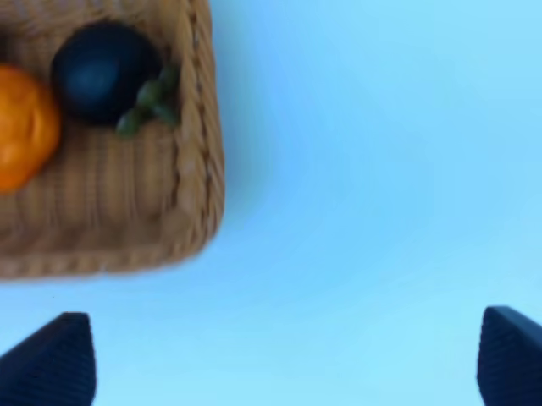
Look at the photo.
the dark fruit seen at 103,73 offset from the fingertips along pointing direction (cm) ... 19.8
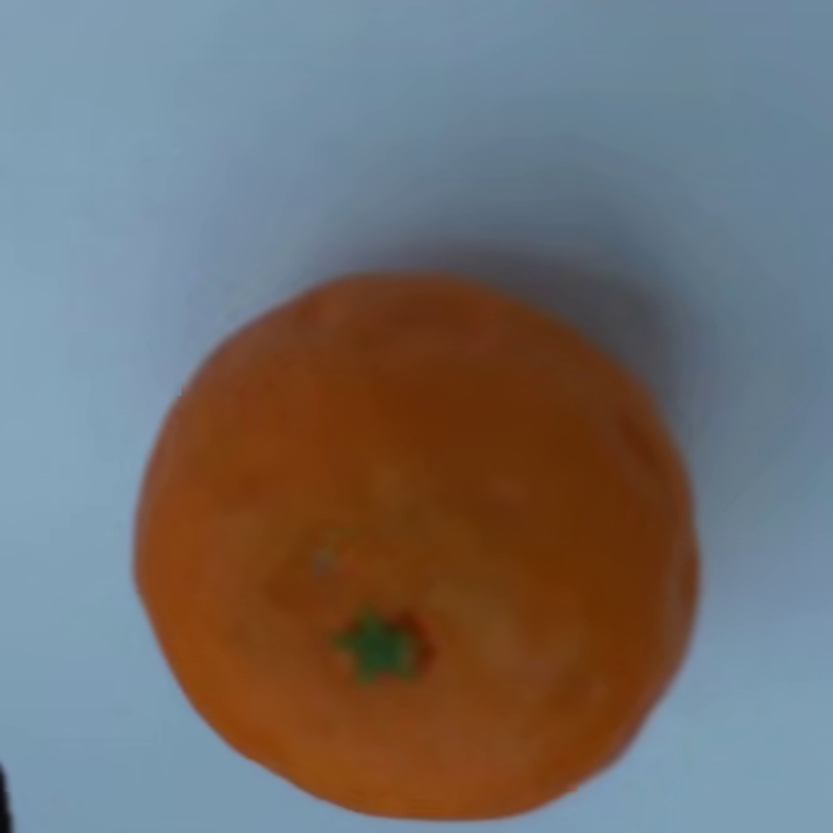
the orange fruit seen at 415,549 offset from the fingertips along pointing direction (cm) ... 3.4
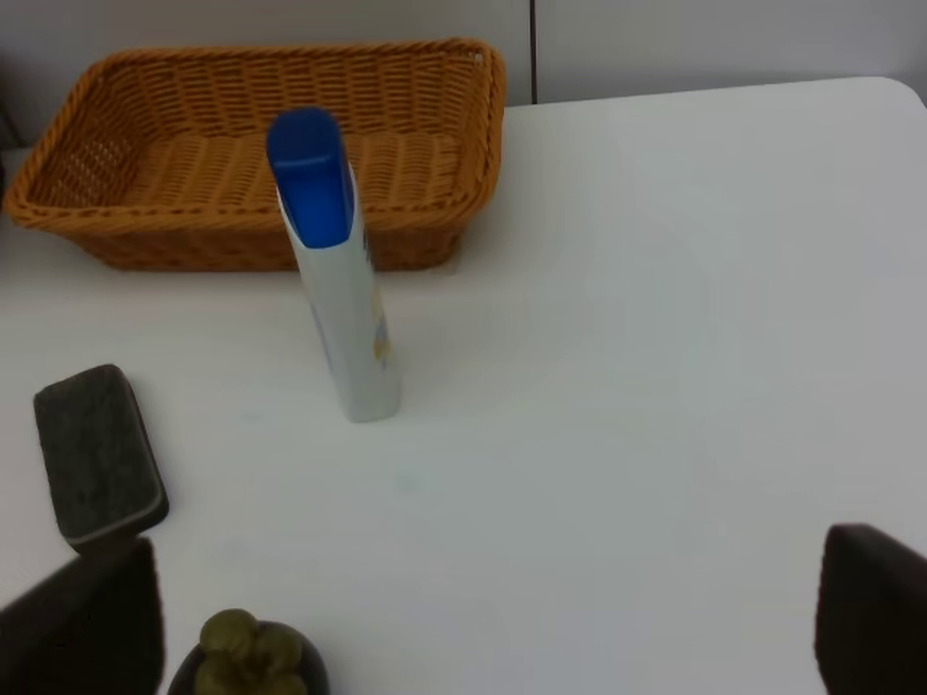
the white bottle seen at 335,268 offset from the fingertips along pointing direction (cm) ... 26.8
